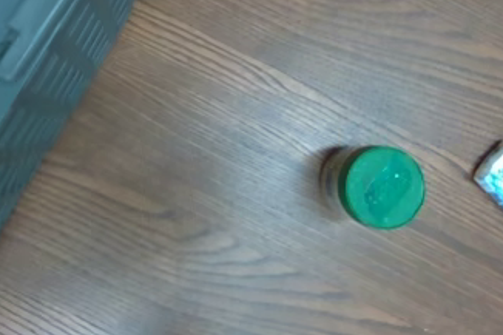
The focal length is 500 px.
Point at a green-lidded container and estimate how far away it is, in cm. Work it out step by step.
Position in the image: (371, 175)
Edges: (373, 147), (373, 227)
Size in pixels = 227 - 147 = 80 px
Physical size ≈ 6.3 cm
Depth = focal length · physical size / size in pixels = 500 · 6.3 / 80 = 39.4 cm
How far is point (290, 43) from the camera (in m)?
0.488
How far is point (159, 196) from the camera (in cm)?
46.3
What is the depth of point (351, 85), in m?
0.488
